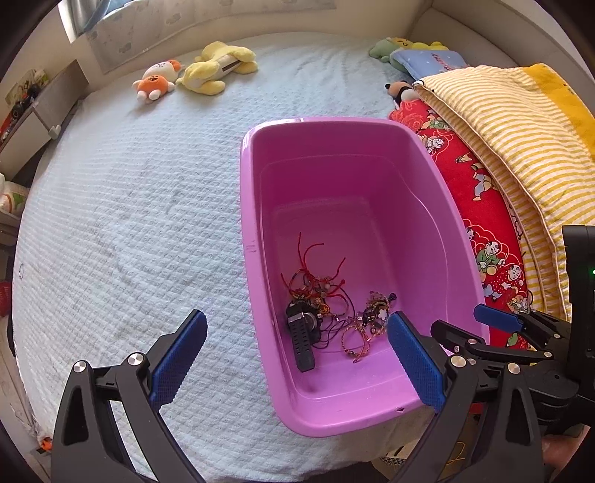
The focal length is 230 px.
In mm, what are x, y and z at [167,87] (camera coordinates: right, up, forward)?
(-430, 531, 520)

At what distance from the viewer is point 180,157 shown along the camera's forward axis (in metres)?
0.451

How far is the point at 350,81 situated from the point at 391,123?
19.04 inches

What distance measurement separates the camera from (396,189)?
1.141 ft

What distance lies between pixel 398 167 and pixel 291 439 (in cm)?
49.1

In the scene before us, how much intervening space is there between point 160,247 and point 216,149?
0.830 feet

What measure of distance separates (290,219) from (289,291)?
0.132 metres

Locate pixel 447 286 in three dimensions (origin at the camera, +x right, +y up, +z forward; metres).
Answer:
(0.203, -0.051, 0.260)

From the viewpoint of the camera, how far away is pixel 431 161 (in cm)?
26.3

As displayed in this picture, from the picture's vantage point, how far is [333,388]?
32.6 cm

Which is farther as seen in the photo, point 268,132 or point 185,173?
point 185,173

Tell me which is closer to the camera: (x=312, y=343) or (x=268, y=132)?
(x=268, y=132)

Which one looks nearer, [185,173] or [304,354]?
[304,354]

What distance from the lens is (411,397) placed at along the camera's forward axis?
17.0 centimetres

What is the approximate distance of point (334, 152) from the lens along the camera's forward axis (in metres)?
0.320

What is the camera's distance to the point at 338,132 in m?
0.286

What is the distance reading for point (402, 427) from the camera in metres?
0.296
